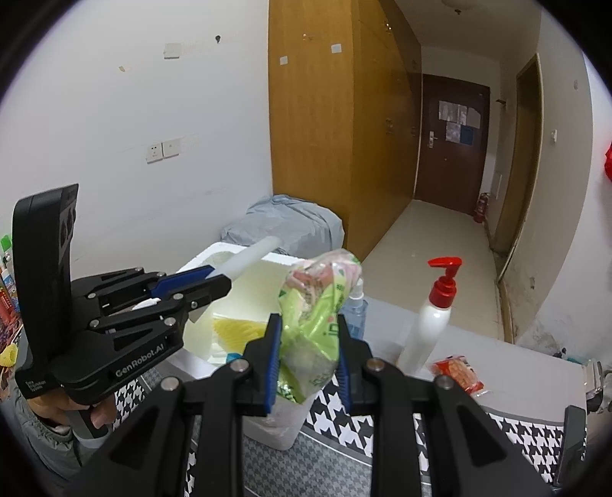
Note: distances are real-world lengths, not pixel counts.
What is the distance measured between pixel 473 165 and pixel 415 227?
60.06 inches

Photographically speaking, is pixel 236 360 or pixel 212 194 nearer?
pixel 236 360

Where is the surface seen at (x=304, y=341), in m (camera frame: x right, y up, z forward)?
(-0.001, -0.032, 0.090)

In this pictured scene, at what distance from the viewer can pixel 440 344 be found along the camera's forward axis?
334 millimetres

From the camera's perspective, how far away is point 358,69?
945 millimetres

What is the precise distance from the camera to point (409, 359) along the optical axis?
0.245 meters

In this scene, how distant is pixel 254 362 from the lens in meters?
0.080

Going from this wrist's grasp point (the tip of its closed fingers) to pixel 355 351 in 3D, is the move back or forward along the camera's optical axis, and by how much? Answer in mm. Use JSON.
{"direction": "back", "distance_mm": 44}

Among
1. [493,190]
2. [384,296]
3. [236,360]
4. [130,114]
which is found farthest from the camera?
[493,190]

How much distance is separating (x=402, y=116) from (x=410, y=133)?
0.538 metres

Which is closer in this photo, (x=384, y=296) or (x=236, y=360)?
(x=236, y=360)

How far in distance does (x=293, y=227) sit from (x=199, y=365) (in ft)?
3.759

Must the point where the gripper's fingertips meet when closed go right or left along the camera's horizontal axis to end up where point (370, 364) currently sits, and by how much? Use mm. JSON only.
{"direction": "right", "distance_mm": 21}

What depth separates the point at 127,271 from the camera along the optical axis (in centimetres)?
15.8

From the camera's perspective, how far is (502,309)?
1.287 m

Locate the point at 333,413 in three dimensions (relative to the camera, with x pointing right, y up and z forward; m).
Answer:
(0.035, -0.198, 0.257)

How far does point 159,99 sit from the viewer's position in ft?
2.359

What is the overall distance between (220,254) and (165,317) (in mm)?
176

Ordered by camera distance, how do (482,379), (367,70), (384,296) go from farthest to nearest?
(384,296)
(367,70)
(482,379)

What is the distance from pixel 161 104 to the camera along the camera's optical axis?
2.440ft

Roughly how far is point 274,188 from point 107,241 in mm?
1151

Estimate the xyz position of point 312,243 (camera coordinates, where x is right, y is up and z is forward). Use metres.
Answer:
(0.031, 0.090, 1.234)

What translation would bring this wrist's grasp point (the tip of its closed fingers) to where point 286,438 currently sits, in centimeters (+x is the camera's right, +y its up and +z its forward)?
(-2.1, -13.8, 5.1)

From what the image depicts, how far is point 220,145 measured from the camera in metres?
1.122

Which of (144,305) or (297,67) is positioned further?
(297,67)

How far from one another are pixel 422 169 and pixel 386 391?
374.8 centimetres

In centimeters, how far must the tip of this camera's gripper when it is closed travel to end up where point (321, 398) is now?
21.1
